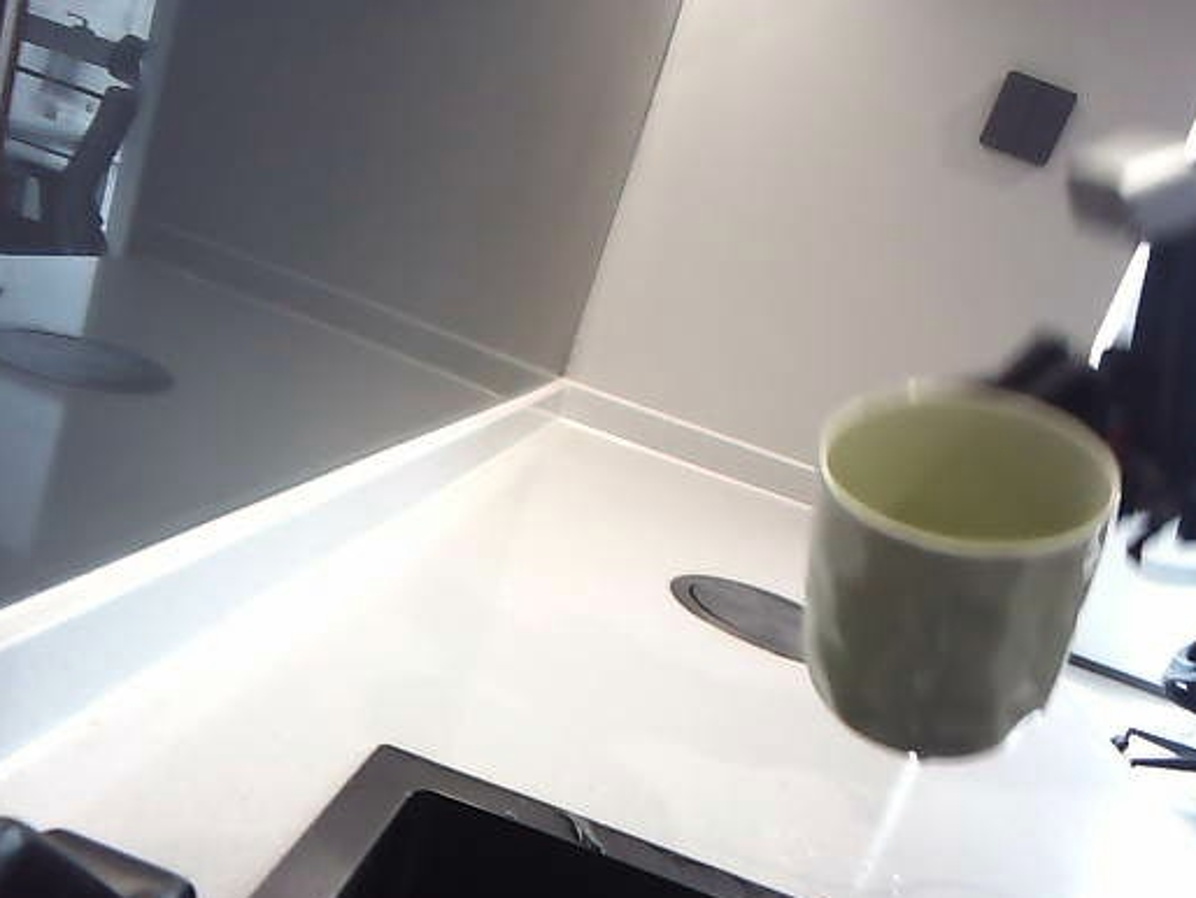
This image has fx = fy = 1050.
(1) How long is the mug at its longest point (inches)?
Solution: 5.1
